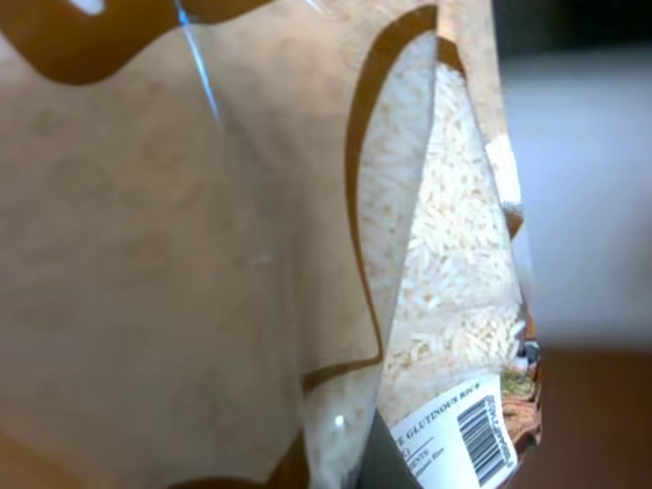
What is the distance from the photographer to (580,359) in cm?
65.4

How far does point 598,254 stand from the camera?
1.769ft

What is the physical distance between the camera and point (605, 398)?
608 mm

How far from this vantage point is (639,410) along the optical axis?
0.59m

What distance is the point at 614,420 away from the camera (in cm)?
58.7

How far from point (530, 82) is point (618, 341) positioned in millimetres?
454

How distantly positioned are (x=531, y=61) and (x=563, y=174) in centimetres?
12.8

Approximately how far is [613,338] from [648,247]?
7.72 inches

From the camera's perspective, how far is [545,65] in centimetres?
41.0

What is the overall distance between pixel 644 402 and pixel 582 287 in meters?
0.19

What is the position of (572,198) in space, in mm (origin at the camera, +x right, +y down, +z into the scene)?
(276, -51, 485)

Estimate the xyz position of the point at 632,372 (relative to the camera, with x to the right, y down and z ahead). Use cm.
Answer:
(45.0, 18.8, 63.1)

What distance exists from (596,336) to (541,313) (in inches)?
4.16

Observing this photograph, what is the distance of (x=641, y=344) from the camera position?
2.128 feet

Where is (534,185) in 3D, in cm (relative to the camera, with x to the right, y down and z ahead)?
(23.3, -6.6, 48.5)

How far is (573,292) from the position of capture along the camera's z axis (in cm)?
59.2

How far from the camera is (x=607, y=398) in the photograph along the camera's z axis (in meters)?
0.61

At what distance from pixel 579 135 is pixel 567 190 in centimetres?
6.8
